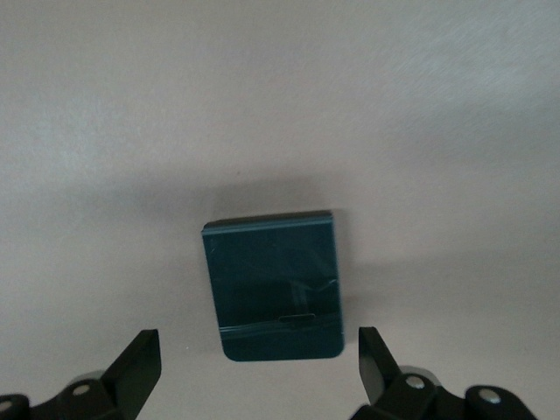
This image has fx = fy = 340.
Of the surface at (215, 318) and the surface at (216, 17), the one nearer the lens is the surface at (216, 17).
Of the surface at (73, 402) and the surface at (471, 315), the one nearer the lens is the surface at (73, 402).
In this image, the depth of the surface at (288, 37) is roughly 6.7 inches.
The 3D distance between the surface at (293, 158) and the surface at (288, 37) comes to 2.4 inches.
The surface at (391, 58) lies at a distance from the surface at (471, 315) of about 5.8 inches.
